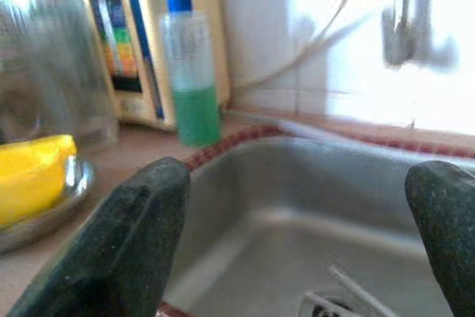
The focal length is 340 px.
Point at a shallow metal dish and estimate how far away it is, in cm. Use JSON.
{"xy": [35, 227], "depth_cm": 28.4}
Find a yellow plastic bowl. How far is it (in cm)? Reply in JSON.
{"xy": [29, 158], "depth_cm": 35.9}
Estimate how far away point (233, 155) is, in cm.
49.6
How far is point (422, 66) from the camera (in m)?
0.46
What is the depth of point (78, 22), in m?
0.43
